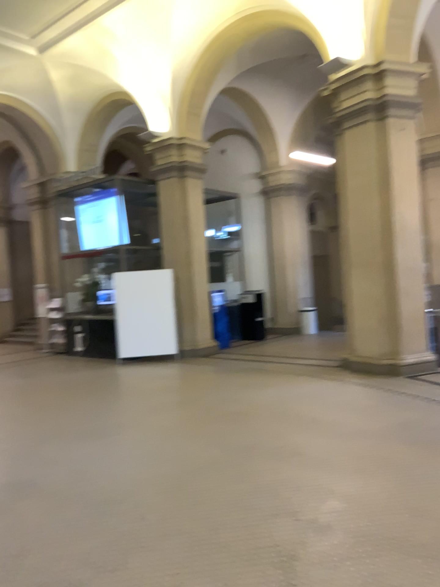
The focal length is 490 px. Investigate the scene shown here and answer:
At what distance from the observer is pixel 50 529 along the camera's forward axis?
3.27 meters

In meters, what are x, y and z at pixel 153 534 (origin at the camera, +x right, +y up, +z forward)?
(-0.42, -1.57, 3.12)

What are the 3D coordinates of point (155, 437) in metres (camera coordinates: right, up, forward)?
(-0.63, -1.50, 4.88)

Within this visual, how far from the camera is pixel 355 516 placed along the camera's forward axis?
3203 millimetres

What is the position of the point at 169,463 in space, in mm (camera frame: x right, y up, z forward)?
(-428, -1525, 4254)

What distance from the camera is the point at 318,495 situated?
352 centimetres

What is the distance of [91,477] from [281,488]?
1596mm

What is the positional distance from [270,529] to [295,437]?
5.35ft

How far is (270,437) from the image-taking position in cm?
468

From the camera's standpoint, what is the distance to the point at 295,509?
3330 mm

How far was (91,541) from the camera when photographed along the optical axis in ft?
10.1

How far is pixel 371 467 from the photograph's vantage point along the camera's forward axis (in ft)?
13.0

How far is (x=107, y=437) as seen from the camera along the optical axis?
4.98 metres

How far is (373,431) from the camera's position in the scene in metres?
4.78
